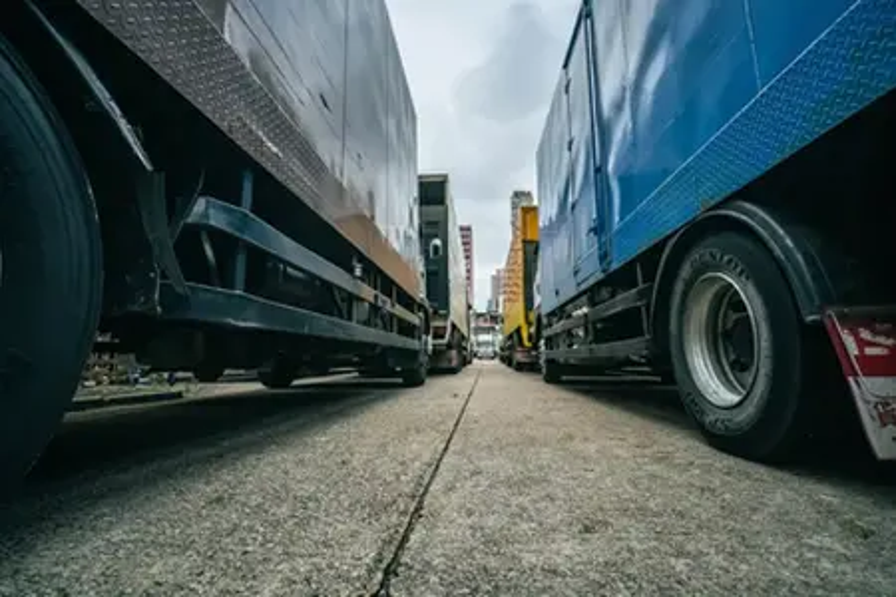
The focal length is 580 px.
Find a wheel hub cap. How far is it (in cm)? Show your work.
Location: (721, 339)
Edges: (713, 273), (727, 406)
Size in the image = √((727 − 713)² + (406 − 273)²) = 134 px
Actual size ≈ 55.9 cm
Depth = focal length × actual size / size in the image = 580 × 55.9 / 134 = 242.0 cm
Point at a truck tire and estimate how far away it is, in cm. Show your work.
Location: (739, 349)
Edges: (715, 235), (765, 460)
Size in the image = √((765 − 715)² + (460 − 235)²) = 230 px
Actual size ≈ 87.5 cm
Depth = focal length × actual size / size in the image = 580 × 87.5 / 230 = 220.7 cm
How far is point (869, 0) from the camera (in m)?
1.613
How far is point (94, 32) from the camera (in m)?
1.615
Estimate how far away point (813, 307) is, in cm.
184.7
